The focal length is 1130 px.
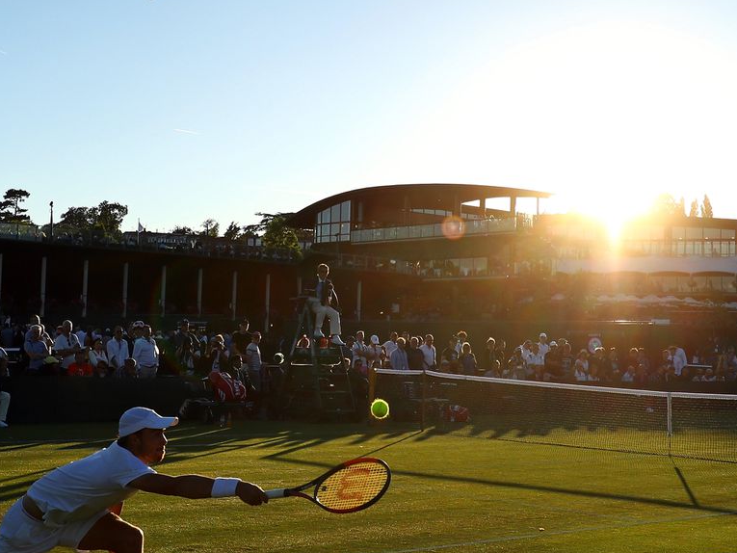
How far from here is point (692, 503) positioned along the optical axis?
14.1 m

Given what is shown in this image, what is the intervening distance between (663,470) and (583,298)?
43.7 meters

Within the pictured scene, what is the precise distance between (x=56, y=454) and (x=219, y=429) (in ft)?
21.1

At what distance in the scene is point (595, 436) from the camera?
24.2 meters

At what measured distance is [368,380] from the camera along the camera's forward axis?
88.5 ft

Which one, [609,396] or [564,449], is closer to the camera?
[564,449]

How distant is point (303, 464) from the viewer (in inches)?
666

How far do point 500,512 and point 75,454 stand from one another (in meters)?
7.41

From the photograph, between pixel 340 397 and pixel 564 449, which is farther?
pixel 340 397

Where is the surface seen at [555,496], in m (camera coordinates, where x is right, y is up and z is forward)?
(2.36, -2.80, 14.50)

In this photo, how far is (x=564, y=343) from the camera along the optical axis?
37.4 meters

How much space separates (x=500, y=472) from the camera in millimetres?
17109

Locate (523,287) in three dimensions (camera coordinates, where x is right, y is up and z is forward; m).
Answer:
(9.93, -0.74, 73.76)

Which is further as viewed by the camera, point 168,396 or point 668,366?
point 668,366

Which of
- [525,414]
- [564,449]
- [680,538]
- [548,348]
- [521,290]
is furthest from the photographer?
[521,290]

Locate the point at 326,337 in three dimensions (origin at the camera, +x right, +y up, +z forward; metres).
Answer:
(-1.02, -1.46, 26.86)

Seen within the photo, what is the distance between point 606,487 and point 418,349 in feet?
51.3

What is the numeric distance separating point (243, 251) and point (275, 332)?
1420cm

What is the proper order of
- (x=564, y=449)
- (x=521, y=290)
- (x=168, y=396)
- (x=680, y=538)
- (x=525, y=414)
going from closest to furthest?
(x=680, y=538)
(x=564, y=449)
(x=168, y=396)
(x=525, y=414)
(x=521, y=290)

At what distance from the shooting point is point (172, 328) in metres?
65.3

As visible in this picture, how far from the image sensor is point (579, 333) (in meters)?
44.2

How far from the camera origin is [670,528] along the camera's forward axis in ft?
39.6

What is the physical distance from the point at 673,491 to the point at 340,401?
40.4 feet
